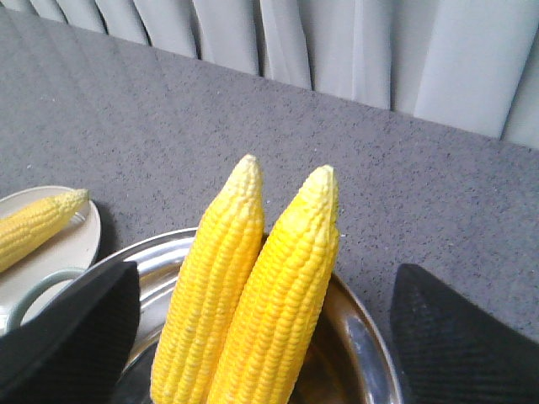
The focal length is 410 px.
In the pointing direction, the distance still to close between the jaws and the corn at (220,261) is 10 cm.
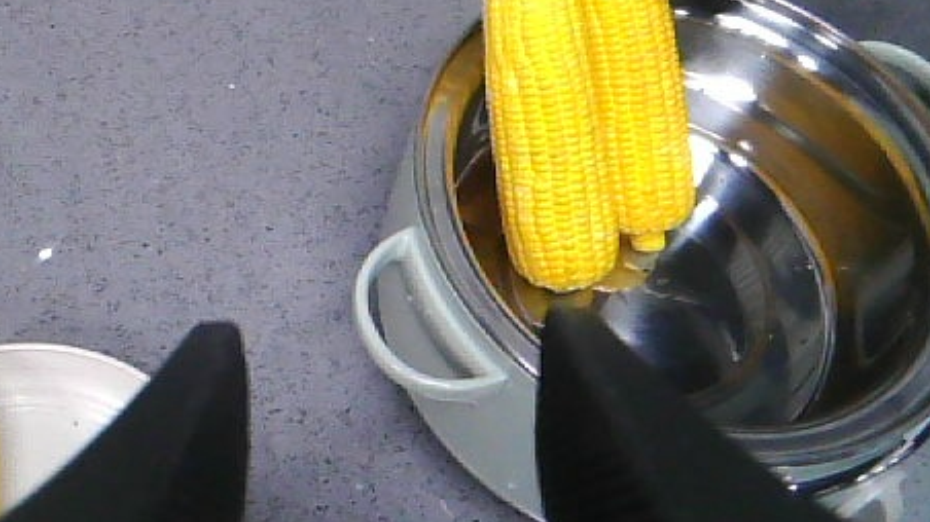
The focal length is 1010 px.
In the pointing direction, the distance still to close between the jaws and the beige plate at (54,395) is 28 cm.
